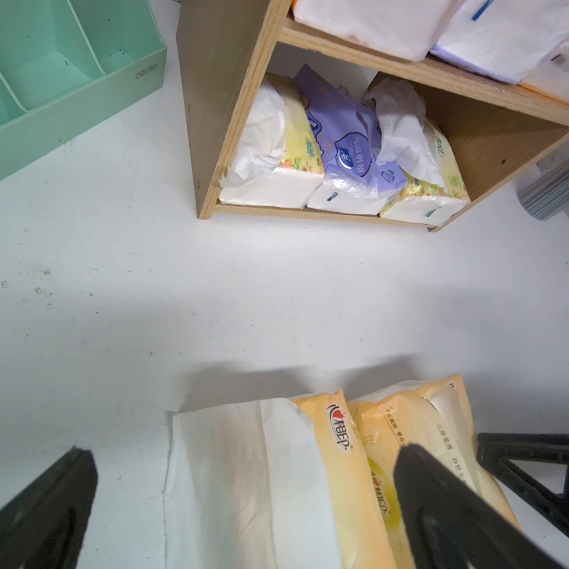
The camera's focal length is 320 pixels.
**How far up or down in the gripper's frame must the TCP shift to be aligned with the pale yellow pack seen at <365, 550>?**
0.106 m down

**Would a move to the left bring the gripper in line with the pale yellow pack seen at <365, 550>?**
No

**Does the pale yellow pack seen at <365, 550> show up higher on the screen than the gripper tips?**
No

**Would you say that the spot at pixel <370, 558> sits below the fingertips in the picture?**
Yes

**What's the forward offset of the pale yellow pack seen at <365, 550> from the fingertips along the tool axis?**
0.027 m

